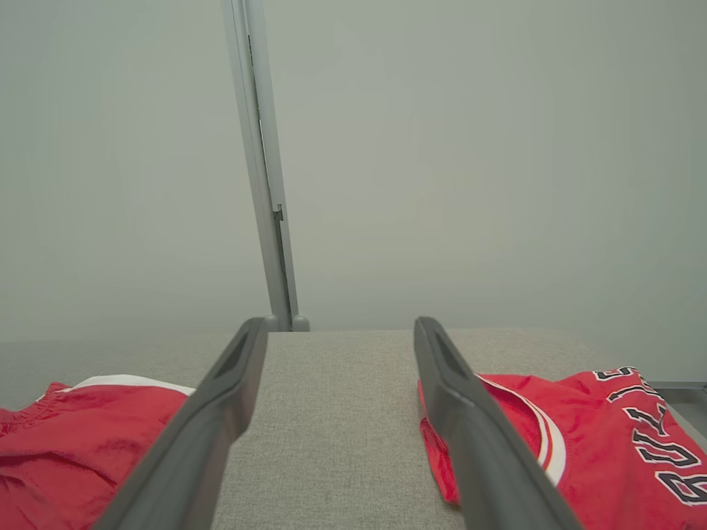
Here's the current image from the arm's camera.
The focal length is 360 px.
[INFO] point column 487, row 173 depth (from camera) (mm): 732
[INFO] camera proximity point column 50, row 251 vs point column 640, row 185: point column 640, row 185
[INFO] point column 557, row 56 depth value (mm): 660
